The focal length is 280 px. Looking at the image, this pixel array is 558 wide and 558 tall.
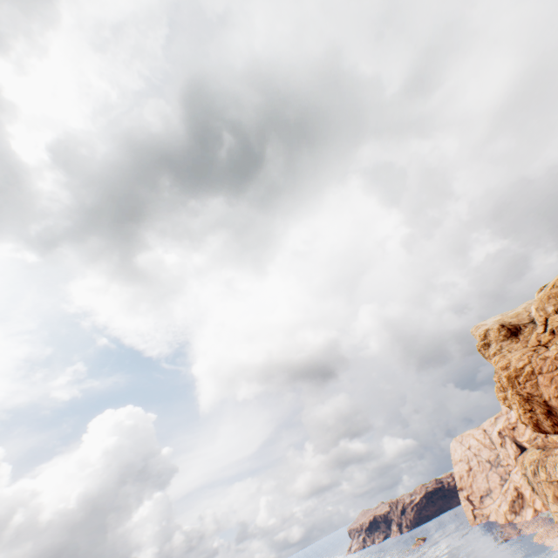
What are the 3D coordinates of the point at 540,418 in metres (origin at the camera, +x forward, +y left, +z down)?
(46.16, -43.34, 23.15)

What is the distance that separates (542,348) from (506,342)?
9518 millimetres

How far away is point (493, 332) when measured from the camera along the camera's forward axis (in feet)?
198

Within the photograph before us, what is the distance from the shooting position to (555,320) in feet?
163

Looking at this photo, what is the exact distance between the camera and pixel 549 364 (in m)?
44.1

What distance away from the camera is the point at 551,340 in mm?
48250

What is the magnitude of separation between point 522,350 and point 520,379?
7.23 meters

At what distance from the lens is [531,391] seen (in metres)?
45.8

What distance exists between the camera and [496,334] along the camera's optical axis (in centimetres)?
5931

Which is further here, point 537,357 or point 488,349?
point 488,349

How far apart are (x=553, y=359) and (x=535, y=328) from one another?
46.3 ft

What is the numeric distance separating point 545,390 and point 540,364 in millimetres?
3991

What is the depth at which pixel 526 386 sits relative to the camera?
46.5 metres

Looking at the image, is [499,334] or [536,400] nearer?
[536,400]

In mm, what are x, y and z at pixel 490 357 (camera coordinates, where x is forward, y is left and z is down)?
(59938, -45421, 16951)

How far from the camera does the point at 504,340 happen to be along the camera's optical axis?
5784 cm

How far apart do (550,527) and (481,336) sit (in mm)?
67931

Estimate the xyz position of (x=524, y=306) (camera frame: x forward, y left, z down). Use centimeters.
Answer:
(6253, -5501, 616)

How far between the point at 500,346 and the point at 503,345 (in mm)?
522

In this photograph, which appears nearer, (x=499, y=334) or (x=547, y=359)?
(x=547, y=359)

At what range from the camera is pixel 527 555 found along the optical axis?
7106cm
